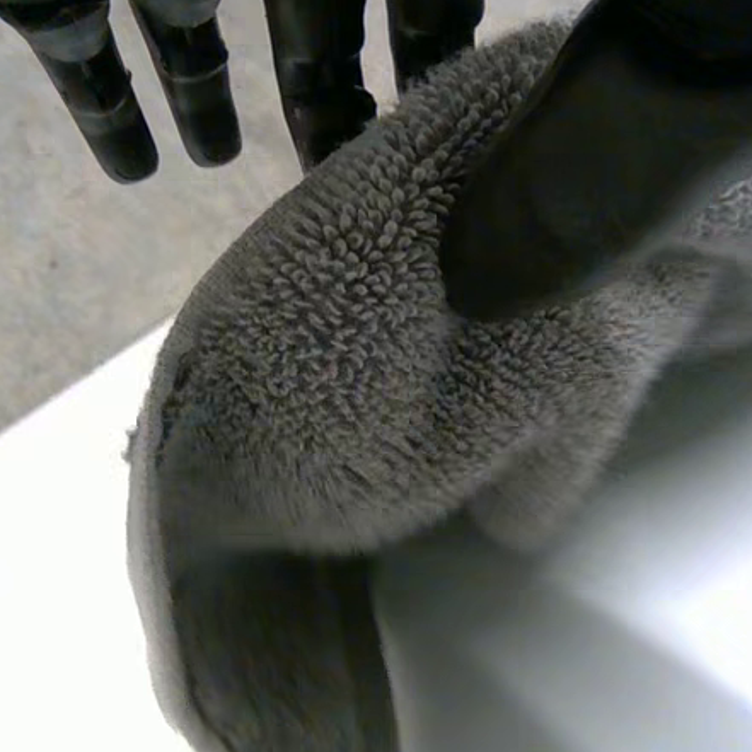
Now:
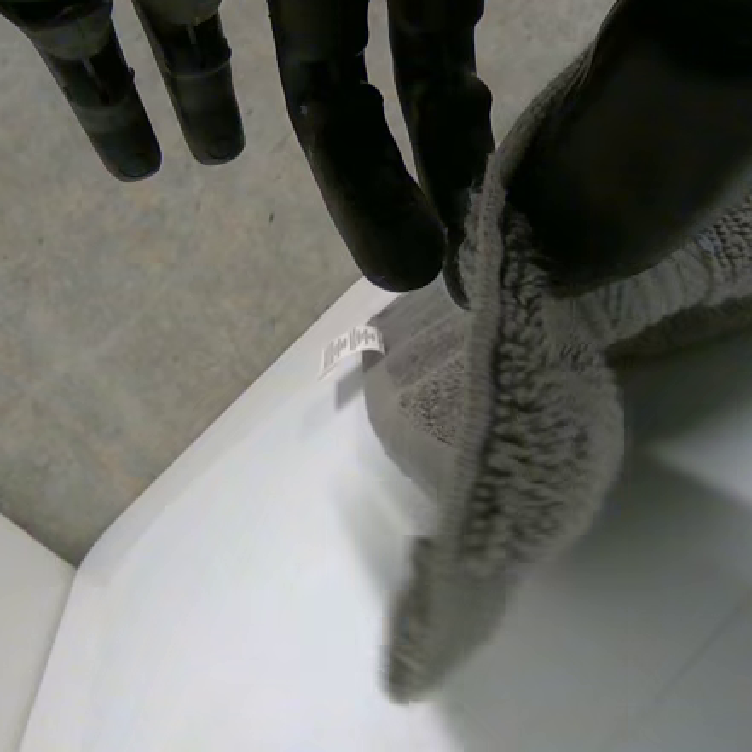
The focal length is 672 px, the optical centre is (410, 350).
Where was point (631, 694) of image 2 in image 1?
out of view
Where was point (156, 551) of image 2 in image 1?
out of view
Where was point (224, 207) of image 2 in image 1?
[0, 244]
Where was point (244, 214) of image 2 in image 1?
[23, 255]
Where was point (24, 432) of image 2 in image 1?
out of view
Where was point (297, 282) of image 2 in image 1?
[71, 333]
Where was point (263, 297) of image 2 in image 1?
[30, 343]
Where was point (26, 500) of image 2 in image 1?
out of view
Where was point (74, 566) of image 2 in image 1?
out of view
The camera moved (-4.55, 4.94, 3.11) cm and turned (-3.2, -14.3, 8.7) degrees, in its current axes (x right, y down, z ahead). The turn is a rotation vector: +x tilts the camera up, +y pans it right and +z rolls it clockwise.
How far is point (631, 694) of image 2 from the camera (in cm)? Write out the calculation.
In image 1: out of view, so can't triangulate
Estimated depth ≈ 15.1 cm
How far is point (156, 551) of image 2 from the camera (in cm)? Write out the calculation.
In image 1: out of view, so can't triangulate
Estimated depth ≈ 47.8 cm
